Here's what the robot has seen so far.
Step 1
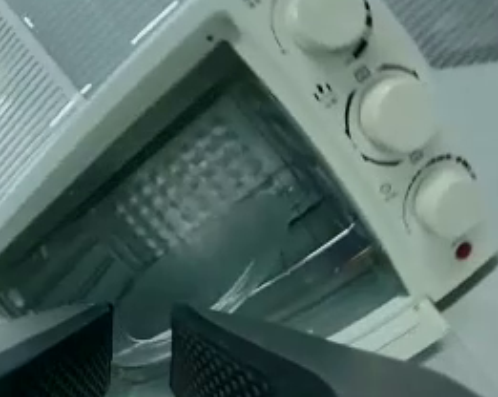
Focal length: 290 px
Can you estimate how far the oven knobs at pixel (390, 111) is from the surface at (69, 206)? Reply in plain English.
Just about 9.4 inches.
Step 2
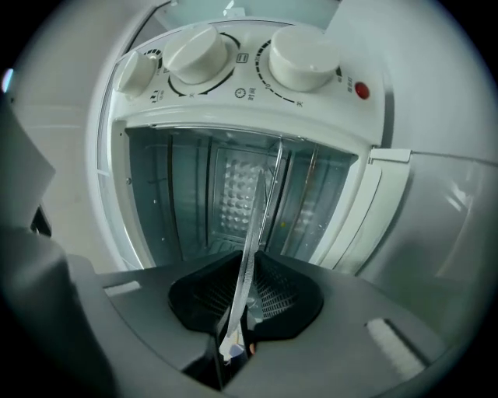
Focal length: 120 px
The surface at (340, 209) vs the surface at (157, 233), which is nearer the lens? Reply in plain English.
the surface at (340, 209)
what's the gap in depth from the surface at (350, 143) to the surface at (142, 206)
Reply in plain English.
The surface at (142, 206) sits 2.3 inches further back.
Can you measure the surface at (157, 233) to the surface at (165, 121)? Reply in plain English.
That's roughly 6.2 inches.
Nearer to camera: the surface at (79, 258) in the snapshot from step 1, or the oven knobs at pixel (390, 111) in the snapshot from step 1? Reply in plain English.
Going with the oven knobs at pixel (390, 111) in the snapshot from step 1.
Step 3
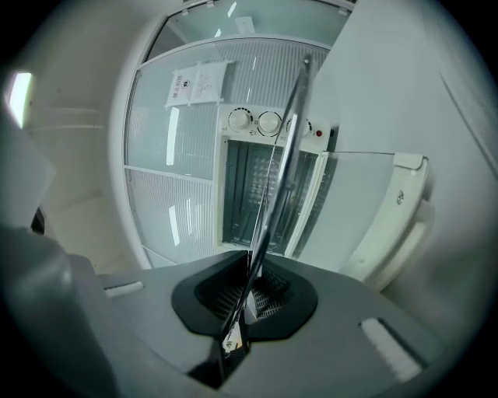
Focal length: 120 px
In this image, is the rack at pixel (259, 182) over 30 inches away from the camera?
Nope
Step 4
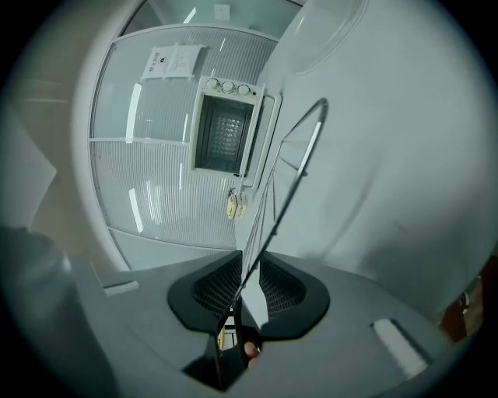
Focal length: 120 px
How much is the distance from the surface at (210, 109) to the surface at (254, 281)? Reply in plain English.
30.8 inches or so.
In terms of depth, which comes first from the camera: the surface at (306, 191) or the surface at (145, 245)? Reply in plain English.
Should be the surface at (306, 191).
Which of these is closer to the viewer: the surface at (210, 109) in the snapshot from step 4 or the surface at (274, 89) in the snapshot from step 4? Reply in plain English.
Closer: the surface at (274, 89) in the snapshot from step 4
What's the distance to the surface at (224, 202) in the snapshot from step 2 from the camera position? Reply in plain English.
About 14.0 inches.
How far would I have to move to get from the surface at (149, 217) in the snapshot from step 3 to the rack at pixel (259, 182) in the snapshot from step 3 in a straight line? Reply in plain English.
Roughly 50.7 inches.
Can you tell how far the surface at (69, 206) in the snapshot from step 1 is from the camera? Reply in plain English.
It's roughly 8.4 inches from the lens.
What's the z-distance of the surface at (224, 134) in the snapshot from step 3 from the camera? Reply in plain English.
9.3 inches or so.
